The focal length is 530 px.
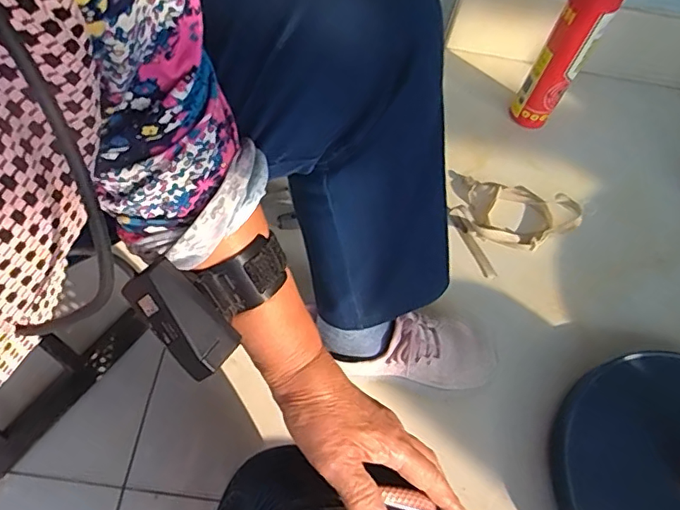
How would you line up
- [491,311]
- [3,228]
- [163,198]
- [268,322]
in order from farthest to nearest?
[491,311], [268,322], [163,198], [3,228]

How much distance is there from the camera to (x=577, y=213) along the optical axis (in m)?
0.774

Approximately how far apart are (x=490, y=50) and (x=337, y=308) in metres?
0.643

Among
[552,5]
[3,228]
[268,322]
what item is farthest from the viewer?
[552,5]

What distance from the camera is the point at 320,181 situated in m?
0.388

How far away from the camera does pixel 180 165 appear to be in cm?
29.0

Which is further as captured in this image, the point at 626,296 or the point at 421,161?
the point at 626,296

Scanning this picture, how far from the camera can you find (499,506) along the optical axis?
596 millimetres

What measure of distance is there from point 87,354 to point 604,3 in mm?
761

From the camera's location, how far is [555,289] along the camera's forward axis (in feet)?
2.392

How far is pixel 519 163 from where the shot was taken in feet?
2.714

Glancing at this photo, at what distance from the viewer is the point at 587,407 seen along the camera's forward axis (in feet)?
2.075

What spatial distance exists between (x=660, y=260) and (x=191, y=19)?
2.374 feet

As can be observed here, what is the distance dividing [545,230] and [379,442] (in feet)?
1.719

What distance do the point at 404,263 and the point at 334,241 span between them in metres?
0.089

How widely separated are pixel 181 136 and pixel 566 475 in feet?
1.828

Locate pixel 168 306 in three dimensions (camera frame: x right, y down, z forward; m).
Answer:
(-0.098, 0.029, 0.302)

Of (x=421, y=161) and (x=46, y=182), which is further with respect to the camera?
(x=421, y=161)

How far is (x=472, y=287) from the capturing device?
2.383 feet

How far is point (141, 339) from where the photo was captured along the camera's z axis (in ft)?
2.070

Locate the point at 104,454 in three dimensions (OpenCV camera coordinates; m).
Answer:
(-0.257, 0.218, 0.581)

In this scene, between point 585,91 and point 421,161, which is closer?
point 421,161

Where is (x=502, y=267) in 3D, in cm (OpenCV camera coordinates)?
(22.5, 1.7, 73.8)
